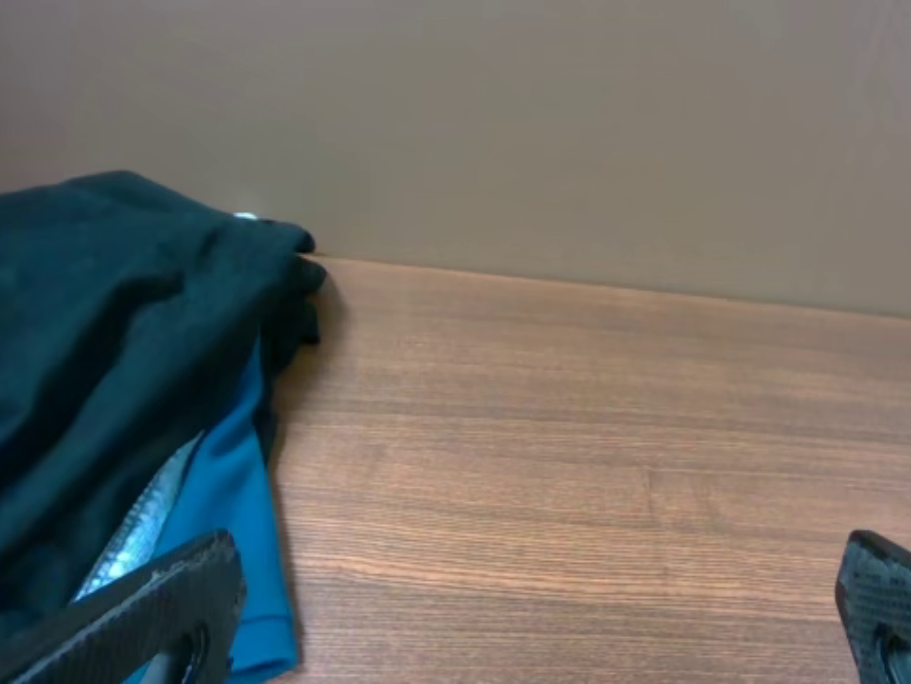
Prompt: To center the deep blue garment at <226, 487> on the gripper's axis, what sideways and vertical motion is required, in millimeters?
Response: Go 158 millimeters left and 125 millimeters down.

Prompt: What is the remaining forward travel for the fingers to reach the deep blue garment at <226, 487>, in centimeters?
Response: 17.0 centimeters ahead.

